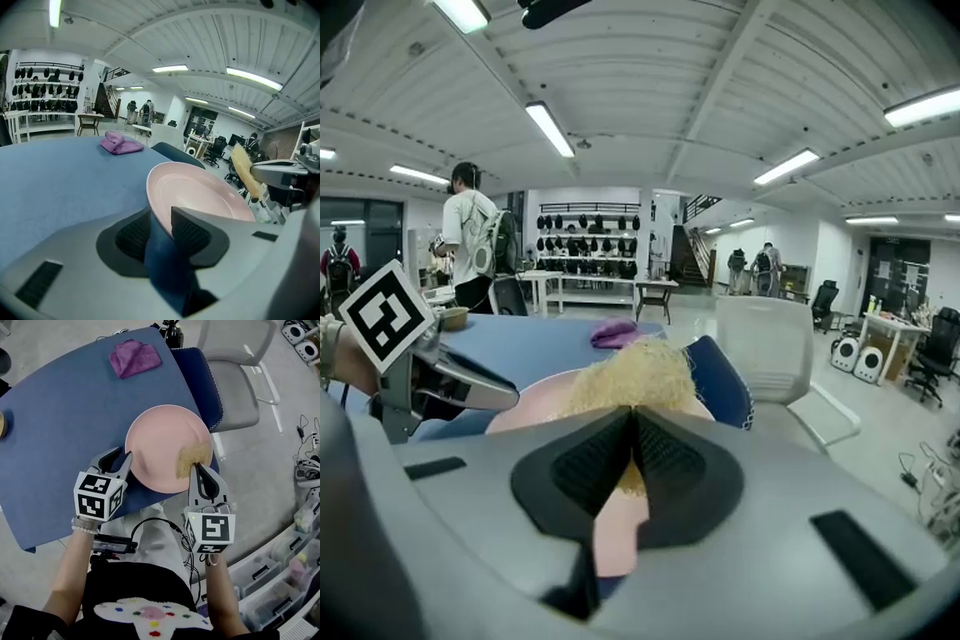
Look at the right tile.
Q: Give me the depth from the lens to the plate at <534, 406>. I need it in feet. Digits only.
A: 0.7
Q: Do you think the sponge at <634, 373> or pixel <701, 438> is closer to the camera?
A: pixel <701, 438>
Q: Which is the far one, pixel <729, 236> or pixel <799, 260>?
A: pixel <729, 236>
